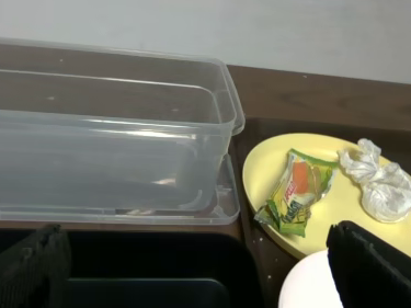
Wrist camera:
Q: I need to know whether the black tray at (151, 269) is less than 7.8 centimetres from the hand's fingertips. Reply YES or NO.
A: NO
